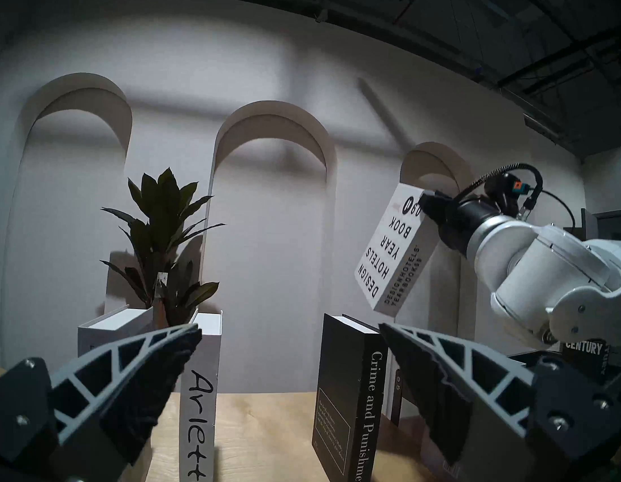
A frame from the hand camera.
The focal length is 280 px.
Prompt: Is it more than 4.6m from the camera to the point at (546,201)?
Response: no

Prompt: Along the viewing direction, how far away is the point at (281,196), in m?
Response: 1.899m

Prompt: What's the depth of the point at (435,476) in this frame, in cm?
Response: 40.7cm

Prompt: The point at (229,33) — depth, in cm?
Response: 169.4cm

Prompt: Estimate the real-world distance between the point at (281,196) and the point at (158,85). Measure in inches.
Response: 41.0in

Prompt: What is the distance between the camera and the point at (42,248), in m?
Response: 1.370m

